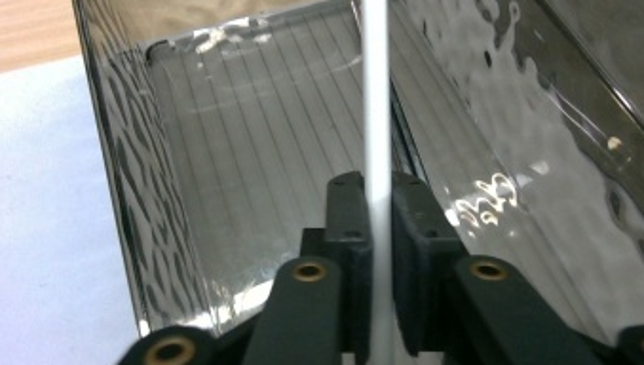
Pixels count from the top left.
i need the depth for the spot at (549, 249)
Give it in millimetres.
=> 178
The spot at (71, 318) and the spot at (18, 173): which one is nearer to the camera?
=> spot at (71, 318)
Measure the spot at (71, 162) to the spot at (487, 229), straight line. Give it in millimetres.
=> 196
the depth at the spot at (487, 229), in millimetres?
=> 183
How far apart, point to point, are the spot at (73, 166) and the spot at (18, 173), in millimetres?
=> 25
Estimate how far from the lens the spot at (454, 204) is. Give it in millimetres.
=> 188
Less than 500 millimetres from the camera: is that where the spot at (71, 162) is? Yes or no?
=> yes
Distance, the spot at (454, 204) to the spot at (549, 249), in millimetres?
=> 45
